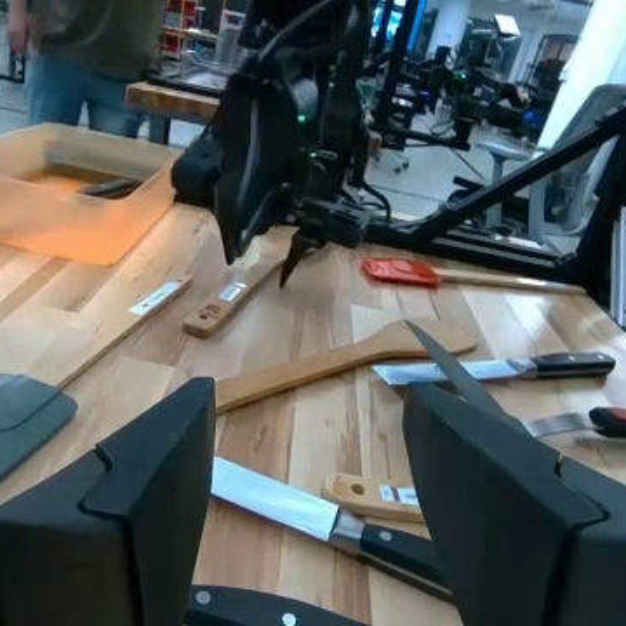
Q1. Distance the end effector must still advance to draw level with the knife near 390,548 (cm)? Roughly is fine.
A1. 13 cm

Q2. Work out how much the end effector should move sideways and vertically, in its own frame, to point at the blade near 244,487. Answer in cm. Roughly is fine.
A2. 2 cm left; 14 cm down

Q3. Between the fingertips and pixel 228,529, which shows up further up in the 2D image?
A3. the fingertips

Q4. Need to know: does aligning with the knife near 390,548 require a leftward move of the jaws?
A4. no

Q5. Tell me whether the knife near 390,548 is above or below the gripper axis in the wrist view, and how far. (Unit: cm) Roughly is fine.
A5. 15 cm down

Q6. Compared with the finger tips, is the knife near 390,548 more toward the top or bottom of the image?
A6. bottom

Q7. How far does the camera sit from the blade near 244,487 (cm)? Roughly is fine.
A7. 31 cm

